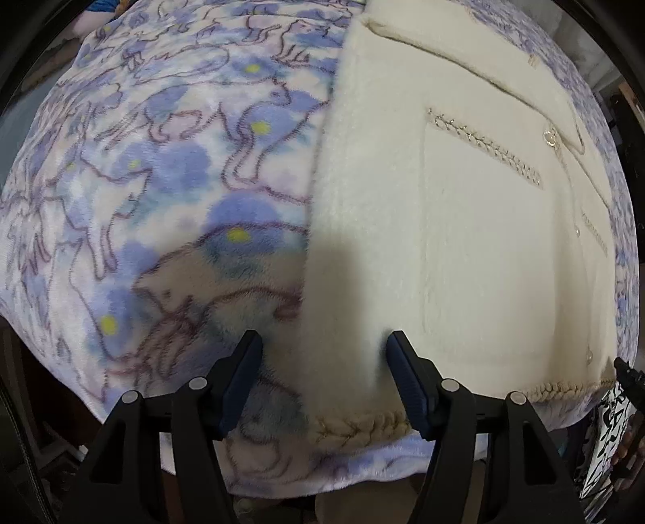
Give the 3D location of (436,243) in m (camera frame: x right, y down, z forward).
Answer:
(0.080, -0.021, 0.160)

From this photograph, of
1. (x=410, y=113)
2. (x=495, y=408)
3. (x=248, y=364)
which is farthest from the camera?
(x=410, y=113)

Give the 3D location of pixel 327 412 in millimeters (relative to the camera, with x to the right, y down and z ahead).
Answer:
(4, 76, 121)

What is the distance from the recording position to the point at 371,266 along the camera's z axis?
0.15 meters

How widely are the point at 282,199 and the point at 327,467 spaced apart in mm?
176

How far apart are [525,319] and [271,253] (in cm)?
22.1

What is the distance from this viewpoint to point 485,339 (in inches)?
6.19

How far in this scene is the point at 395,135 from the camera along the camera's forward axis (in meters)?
0.15

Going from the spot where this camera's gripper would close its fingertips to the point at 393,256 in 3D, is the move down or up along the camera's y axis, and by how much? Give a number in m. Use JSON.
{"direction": "up", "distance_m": 0.045}

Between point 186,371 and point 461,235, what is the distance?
0.20 m

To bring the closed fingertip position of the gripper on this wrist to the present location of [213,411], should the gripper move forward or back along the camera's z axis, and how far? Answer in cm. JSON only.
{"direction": "back", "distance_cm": 6.8}

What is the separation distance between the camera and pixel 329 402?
12.4 cm

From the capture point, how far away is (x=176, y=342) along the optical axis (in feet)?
0.40

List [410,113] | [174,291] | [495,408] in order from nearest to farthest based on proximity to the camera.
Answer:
1. [495,408]
2. [174,291]
3. [410,113]

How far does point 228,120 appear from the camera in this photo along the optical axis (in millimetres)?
151

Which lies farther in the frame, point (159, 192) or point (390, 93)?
point (390, 93)

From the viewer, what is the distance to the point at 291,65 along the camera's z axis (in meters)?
0.16

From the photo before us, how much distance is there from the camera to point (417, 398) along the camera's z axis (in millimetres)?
75

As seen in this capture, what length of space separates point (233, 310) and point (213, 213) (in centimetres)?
6.1

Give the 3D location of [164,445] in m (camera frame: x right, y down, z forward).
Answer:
(-0.096, 0.105, 0.101)

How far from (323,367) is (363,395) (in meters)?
0.03

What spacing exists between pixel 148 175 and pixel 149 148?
0.087 ft

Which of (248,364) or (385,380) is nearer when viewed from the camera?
(248,364)

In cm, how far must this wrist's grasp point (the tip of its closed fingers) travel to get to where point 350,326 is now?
2.0

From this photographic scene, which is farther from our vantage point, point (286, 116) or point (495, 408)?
point (286, 116)

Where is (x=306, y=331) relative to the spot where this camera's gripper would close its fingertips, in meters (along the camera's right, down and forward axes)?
(-0.008, -0.002, 0.008)

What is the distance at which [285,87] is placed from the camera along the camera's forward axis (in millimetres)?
161
